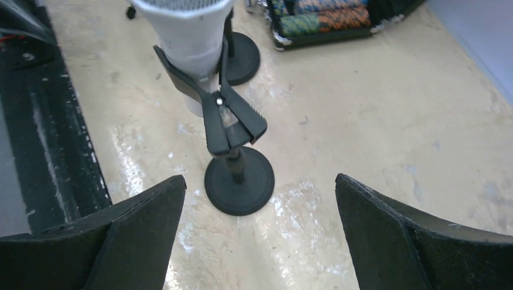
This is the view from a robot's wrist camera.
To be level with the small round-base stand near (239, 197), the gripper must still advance 136 mm.
